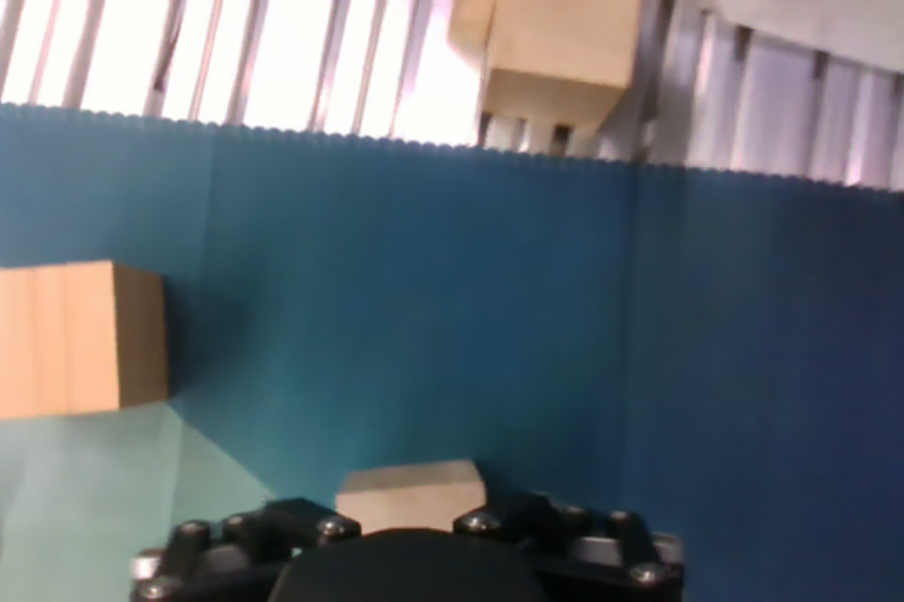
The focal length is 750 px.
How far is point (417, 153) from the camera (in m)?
0.373
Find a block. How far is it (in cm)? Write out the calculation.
Position in the image: (67, 318)
Opposite edges: (63, 265), (73, 414)
Apparent size = √((73 − 63)² + (414 − 265)²) = 149 px
True size ≈ 6.0 cm
Depth = focal length × true size / apparent size = 750 × 6.0 / 149 = 30.2 cm
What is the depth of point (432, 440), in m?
0.359
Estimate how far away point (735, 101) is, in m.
0.376
